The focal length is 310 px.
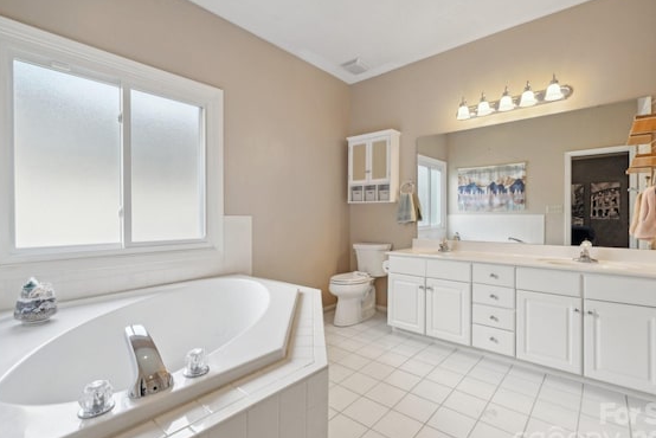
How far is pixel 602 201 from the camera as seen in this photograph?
2.13 metres

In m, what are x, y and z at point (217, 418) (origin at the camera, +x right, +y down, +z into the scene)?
(-0.29, 0.52, 0.83)

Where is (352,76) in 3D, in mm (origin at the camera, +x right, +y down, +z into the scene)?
(288, -1638, 3558)

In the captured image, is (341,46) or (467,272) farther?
(341,46)

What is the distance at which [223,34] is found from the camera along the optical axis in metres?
2.57

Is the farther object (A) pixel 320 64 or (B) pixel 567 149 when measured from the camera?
(A) pixel 320 64

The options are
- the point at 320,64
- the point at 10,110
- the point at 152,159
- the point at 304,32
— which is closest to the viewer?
the point at 10,110

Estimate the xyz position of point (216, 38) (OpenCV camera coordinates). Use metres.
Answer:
(-0.89, -1.44, 2.53)

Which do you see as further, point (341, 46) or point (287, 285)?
point (341, 46)

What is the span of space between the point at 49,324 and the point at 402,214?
105 inches

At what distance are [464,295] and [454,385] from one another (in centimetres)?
68

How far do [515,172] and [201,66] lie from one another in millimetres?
2679

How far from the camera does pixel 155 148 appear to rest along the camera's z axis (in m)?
2.29

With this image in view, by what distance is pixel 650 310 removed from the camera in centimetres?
165

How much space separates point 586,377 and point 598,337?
0.89 feet

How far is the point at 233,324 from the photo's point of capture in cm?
205

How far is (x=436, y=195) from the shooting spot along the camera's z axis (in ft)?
9.92

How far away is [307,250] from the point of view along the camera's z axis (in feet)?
10.7

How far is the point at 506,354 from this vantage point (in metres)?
2.18

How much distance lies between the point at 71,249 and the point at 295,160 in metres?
1.87

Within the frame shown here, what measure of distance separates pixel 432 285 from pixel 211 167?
2045 mm

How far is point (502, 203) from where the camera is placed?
2.62 metres

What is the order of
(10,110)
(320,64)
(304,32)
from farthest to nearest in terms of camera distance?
(320,64)
(304,32)
(10,110)
